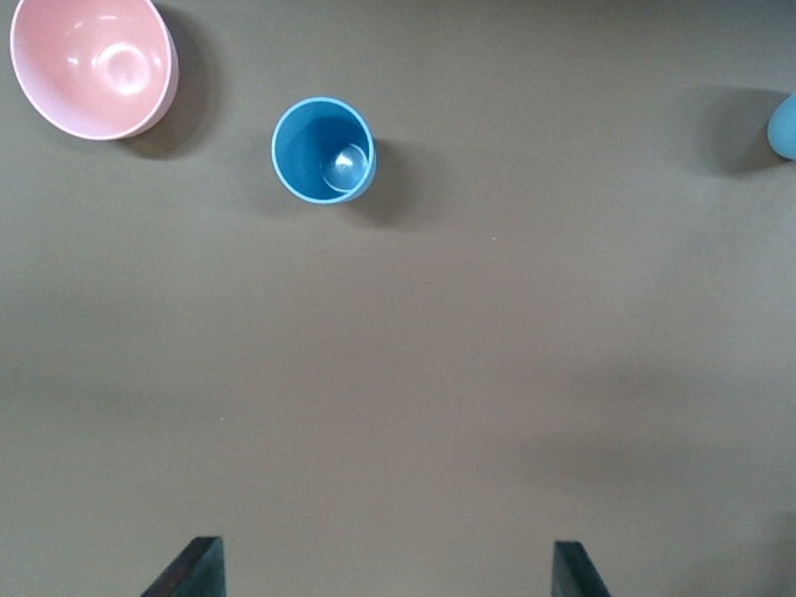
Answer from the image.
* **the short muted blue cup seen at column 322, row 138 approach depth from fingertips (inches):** 14.5
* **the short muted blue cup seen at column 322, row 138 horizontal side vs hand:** left
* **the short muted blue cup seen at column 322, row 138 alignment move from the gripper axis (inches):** left: 3.3 and up: 8.3
